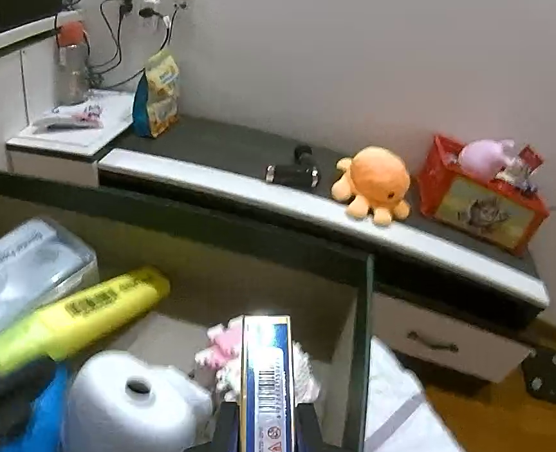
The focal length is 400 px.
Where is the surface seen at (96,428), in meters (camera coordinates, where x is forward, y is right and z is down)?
(0.104, -0.058, 0.062)

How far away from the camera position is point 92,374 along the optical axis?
0.112m

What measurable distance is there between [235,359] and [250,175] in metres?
0.788

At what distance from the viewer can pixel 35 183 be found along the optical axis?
19.8 centimetres

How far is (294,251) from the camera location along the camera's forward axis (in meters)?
0.193

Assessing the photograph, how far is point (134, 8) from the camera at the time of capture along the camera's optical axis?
38.98 inches

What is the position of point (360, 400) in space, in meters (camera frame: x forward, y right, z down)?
(0.129, 0.030, 0.060)

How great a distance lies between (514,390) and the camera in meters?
1.067

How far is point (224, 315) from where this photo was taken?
20.7cm

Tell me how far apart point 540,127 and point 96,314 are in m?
1.201

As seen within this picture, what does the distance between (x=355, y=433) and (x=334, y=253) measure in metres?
0.091

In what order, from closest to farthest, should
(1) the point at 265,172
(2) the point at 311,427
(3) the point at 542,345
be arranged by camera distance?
(2) the point at 311,427 < (1) the point at 265,172 < (3) the point at 542,345

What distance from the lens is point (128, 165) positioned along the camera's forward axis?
89.2 cm

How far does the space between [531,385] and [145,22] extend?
1.672 metres

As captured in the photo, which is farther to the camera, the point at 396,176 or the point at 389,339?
the point at 389,339

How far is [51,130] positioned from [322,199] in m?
0.728

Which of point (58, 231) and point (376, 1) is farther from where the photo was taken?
point (376, 1)

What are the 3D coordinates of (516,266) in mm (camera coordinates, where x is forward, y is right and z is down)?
(904, 622, 73)

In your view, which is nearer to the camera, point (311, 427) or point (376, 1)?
point (311, 427)

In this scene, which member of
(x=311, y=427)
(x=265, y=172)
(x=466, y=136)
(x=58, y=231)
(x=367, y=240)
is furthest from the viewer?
(x=466, y=136)

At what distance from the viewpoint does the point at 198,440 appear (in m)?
0.114

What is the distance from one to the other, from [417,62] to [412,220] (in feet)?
1.425

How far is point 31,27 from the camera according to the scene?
0.822 metres
